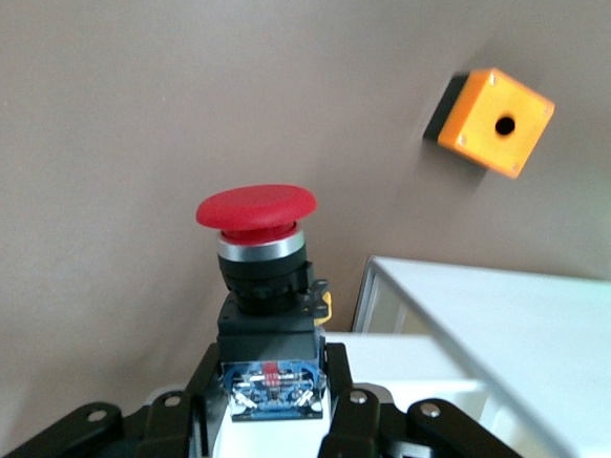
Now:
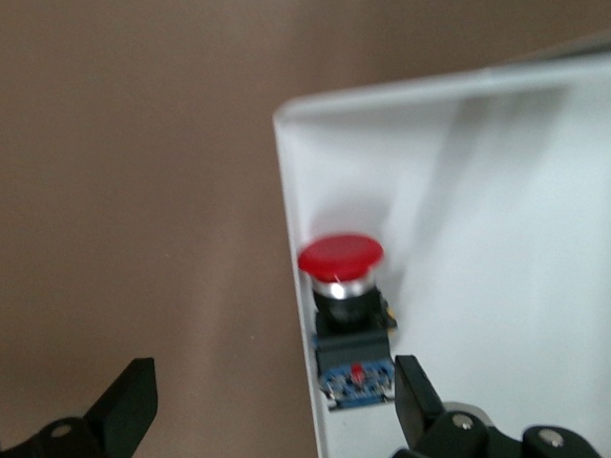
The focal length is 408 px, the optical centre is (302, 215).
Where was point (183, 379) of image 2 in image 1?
hidden
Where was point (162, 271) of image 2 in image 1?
[93, 351]
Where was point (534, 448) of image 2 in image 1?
on the gripper
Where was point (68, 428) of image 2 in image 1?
on the gripper
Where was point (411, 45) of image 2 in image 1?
[329, 227]
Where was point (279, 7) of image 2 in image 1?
[241, 181]
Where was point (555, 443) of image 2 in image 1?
on the gripper
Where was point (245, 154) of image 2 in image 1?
[187, 276]
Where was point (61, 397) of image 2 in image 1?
out of view
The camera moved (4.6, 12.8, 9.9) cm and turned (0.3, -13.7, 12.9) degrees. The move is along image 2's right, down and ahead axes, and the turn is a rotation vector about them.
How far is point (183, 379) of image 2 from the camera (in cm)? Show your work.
Same point in image 1: hidden, so can't triangulate
Depth ≈ 38.2 cm
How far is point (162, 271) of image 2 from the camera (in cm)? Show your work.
Same point in image 1: (93, 351)
Lens distortion: small
Without the rotation = (93, 351) rotated by (-0.3, 13.7, -12.9) degrees = (236, 372)
Parallax in y = 372 − 271 = 101 px
Pixels from centre = 372 − 215 = 157 px
Depth = (focal length × move down − pixels from centre × move ahead) / parallax = (408 × 12.8 − 157 × 9.9) / 101 = (5222.4 − 1554.3) / 101 = 3668.1 / 101 = 36.3 cm
